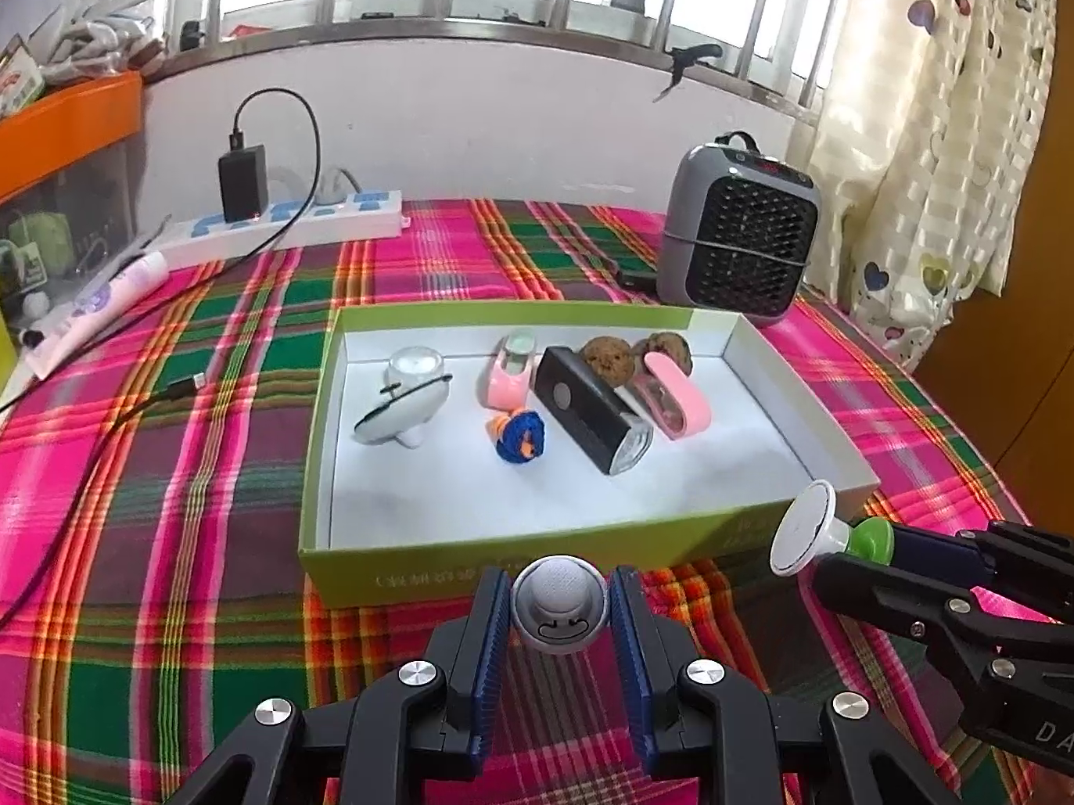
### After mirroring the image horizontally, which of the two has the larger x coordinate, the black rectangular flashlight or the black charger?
the black charger

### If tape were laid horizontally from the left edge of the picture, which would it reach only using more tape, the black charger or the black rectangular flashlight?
the black rectangular flashlight

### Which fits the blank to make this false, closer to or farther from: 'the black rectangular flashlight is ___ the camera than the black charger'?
farther from

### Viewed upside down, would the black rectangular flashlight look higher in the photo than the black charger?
yes

